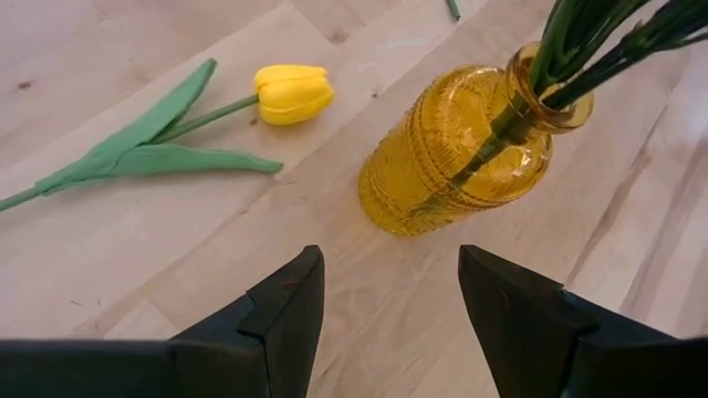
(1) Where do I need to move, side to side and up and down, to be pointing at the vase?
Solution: Right by 1 in and up by 1 in
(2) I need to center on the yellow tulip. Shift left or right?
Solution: Left
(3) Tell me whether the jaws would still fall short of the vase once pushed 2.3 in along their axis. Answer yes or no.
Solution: No
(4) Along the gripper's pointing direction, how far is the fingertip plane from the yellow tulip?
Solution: 4 in
